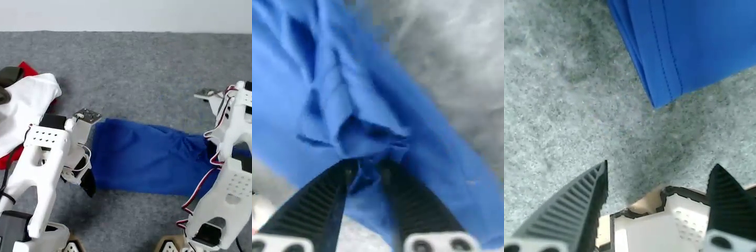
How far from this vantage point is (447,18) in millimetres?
100

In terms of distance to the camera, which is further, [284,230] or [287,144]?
[287,144]

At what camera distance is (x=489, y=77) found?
111 millimetres

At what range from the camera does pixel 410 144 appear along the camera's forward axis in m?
0.131

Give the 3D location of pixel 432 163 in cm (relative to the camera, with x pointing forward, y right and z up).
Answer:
(13.4, 3.0, -2.1)

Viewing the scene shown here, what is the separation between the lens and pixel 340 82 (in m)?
0.117

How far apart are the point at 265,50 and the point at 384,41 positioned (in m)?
0.062

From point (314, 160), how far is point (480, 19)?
125mm

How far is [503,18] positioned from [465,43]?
0.016 meters

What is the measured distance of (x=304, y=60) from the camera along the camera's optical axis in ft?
0.387

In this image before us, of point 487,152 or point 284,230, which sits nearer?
point 284,230

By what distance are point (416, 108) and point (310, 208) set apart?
2.64 inches

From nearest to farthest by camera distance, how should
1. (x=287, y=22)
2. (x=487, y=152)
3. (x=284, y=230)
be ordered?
(x=284, y=230)
(x=287, y=22)
(x=487, y=152)

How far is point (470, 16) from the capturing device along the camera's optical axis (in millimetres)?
98

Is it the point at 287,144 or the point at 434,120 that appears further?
the point at 287,144

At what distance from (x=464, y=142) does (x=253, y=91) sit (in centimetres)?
12.5

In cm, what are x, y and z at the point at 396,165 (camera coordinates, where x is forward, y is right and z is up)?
(12.6, 1.0, -2.1)

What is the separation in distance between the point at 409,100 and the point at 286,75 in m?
0.067

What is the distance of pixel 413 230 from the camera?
0.275 feet

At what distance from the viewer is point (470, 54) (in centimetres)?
10.7

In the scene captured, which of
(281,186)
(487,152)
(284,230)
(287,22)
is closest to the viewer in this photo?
(284,230)

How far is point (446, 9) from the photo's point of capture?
98mm

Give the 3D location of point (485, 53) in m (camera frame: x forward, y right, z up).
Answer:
(0.105, 0.047, 0.031)
